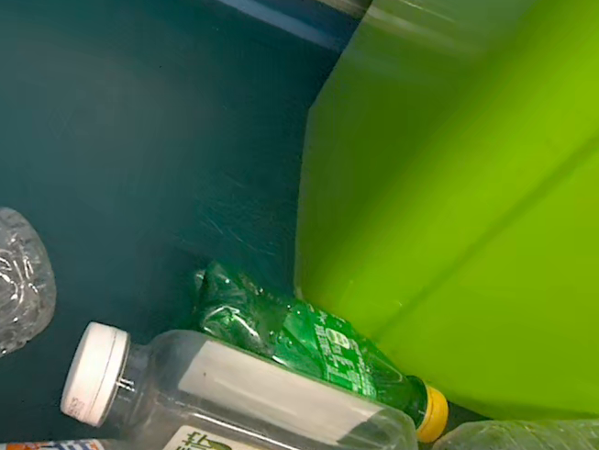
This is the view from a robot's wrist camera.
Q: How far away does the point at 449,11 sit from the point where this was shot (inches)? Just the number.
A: 12.8
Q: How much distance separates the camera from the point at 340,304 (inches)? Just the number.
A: 14.3
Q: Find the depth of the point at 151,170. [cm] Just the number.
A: 39.1
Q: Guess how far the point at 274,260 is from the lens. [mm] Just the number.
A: 405
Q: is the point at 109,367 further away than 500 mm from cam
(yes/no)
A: no
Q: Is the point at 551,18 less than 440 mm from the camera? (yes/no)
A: yes
